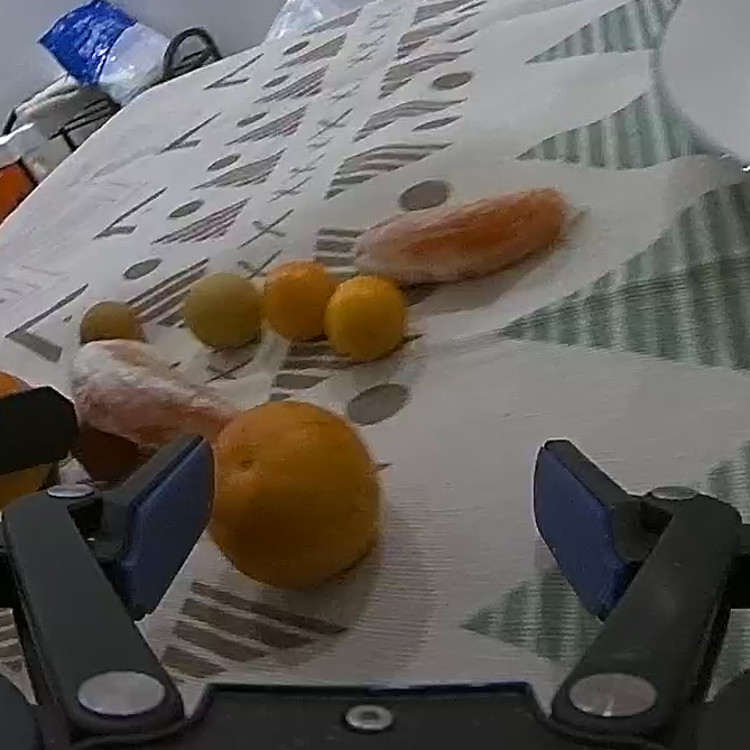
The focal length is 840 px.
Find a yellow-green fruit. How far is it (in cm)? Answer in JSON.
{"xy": [223, 308], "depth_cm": 27.3}
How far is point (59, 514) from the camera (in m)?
0.088
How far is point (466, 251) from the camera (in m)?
0.243
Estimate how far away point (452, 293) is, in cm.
24.9
